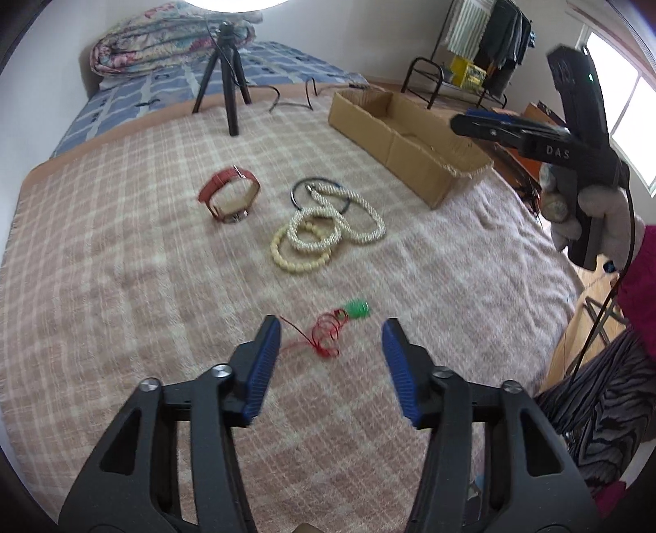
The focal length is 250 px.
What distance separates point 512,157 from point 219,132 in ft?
5.829

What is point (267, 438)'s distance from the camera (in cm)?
14.9

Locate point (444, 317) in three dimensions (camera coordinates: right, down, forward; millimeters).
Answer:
(119, 60, 236)

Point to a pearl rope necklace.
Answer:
(361, 222)

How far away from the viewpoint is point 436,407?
62 mm

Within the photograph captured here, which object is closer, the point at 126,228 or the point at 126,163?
the point at 126,228

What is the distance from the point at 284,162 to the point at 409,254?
0.663ft

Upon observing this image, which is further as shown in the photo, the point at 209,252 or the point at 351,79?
the point at 351,79

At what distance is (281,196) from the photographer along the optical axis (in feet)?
0.941

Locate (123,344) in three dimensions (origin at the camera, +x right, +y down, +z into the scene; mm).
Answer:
(-180, 75, 157)

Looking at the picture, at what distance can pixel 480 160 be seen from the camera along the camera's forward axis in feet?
1.197

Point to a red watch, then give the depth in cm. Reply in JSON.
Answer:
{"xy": [230, 195], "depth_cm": 27.4}

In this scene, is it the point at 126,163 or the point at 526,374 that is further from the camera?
the point at 126,163

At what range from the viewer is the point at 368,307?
0.745 feet

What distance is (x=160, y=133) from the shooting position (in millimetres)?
332

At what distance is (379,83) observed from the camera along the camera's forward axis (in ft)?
5.758

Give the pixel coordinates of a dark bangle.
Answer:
(320, 191)

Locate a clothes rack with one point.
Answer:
[472,49]

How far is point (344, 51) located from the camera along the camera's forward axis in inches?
56.33

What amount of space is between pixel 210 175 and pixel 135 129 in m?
0.265

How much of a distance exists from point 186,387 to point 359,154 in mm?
374
